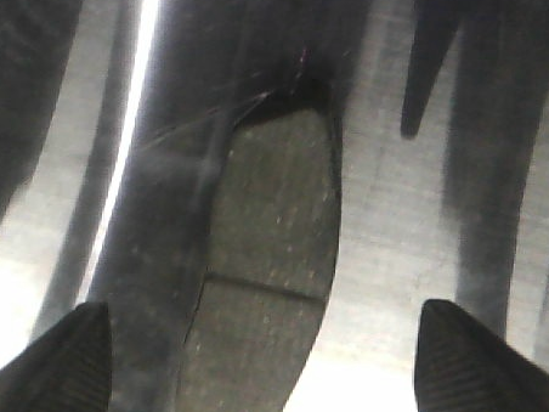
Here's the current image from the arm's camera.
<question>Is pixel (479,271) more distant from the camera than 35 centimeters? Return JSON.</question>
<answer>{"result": false}</answer>
